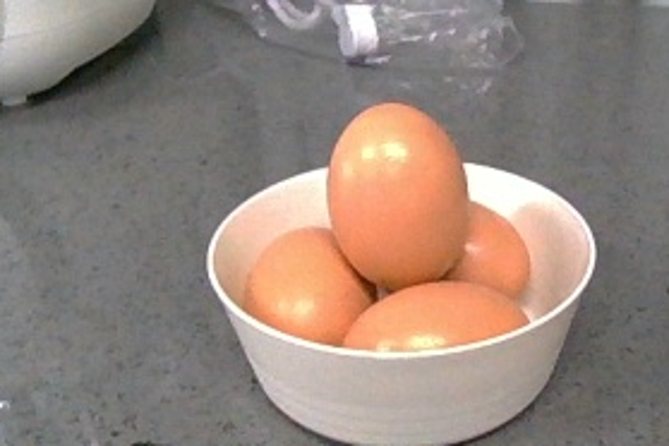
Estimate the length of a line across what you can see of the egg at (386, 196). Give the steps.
Real size: about 4.2 cm
Edges: (327, 201), (465, 190)
Apparent size = sqrt((465 - 327)^2 + (201 - 190)^2) = 138 px
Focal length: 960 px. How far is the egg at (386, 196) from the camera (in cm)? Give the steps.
Distance from the camera = focal length * real size / apparent size = 960 * 4.2 / 138 = 29.2 cm
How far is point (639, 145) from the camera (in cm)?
48.2
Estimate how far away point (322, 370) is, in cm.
25.5
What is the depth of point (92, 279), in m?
0.365
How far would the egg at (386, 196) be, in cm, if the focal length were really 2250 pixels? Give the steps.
Distance from the camera = focal length * real size / apparent size = 2250 * 4.2 / 138 = 68.5 cm
